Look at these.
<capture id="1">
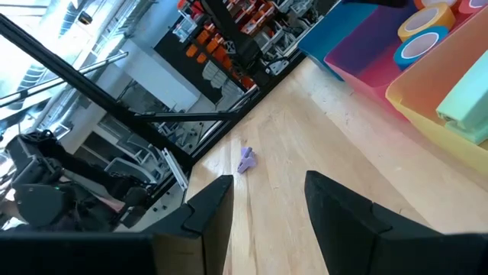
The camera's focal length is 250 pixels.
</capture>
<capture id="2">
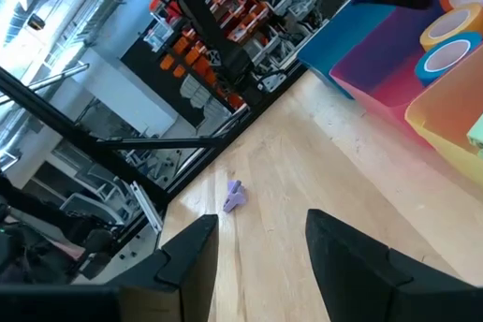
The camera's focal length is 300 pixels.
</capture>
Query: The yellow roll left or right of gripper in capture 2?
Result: Right.
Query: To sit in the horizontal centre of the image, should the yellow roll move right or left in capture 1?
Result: Left.
